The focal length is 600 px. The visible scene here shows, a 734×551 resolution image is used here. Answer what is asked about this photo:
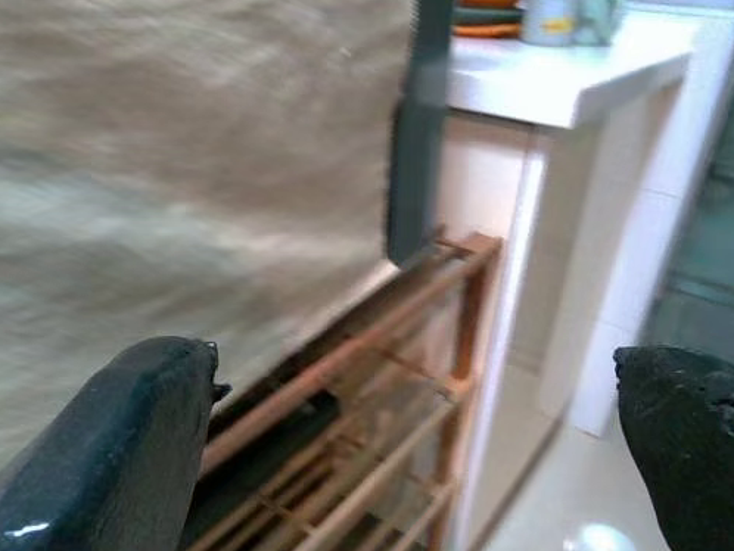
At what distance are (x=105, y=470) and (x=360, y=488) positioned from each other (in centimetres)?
53.6

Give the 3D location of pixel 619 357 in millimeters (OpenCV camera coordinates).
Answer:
(43, 14, 100)

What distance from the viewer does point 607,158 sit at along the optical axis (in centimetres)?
80.2

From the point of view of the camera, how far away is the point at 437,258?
582mm

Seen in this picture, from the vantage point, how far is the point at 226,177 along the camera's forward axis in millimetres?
293

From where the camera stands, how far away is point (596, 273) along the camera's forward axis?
0.963 meters

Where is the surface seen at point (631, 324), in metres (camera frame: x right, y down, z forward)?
(0.480, 0.090, 1.070)

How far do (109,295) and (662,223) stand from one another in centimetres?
95.7

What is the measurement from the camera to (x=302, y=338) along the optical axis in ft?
1.257

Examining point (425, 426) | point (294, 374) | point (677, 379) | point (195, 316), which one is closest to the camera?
point (677, 379)

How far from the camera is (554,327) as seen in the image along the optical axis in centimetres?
86.0

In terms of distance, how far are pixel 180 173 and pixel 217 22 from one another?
67mm

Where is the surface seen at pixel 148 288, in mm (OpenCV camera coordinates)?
(-98, 6, 269)

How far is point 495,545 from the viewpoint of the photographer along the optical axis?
3.198ft

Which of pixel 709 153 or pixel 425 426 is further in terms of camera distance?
pixel 709 153

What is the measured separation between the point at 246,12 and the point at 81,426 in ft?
0.829

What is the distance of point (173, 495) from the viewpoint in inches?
3.26

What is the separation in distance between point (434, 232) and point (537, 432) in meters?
0.593

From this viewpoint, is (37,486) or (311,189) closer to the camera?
(37,486)

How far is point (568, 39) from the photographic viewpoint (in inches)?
34.35

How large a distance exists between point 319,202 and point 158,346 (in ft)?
0.924

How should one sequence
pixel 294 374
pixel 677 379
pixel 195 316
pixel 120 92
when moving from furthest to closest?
pixel 294 374 > pixel 195 316 > pixel 120 92 > pixel 677 379
